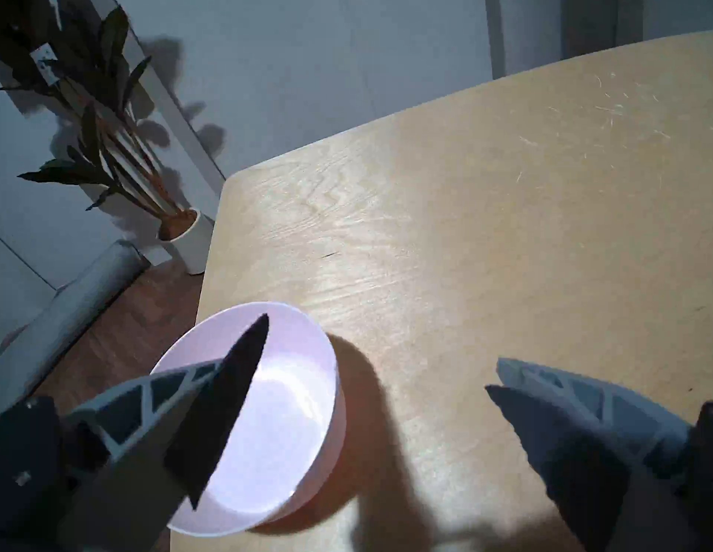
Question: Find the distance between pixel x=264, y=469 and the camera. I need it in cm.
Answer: roughly 19 centimeters

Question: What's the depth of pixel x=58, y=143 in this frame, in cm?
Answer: roughly 126 centimeters

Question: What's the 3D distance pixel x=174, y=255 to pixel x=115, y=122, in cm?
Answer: roughly 57 centimeters

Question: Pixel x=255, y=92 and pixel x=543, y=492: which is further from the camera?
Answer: pixel x=255, y=92

